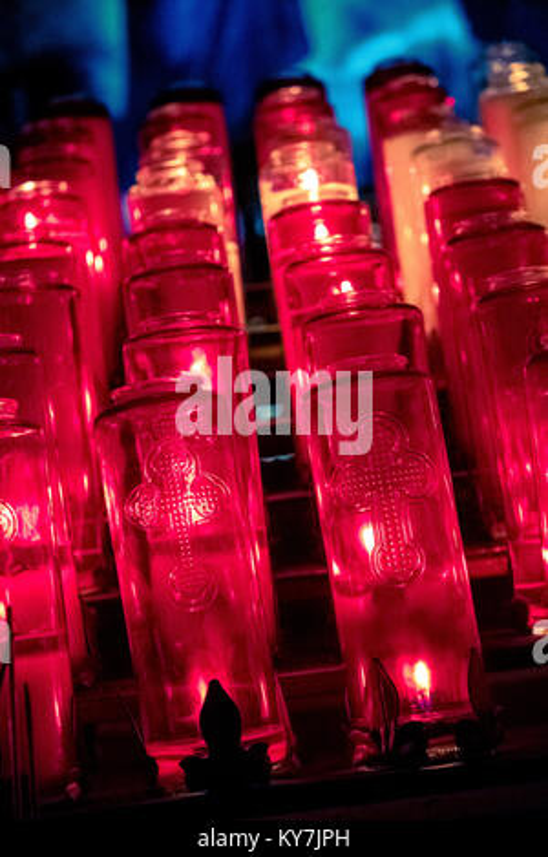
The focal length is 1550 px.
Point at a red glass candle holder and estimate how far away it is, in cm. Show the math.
Location: (391, 525)
Endpoints: (362, 309), (413, 719)
Size in the image = sqrt((413 - 362)**2 + (719 - 309)**2) = 413 px
Actual size ~ 20.5 cm
Distance = focal length * actual size / size in the image = 1550 * 20.5 / 413 = 76.9 cm
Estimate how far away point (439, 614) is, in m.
0.762
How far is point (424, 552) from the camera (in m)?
0.766
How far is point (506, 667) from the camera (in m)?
0.829
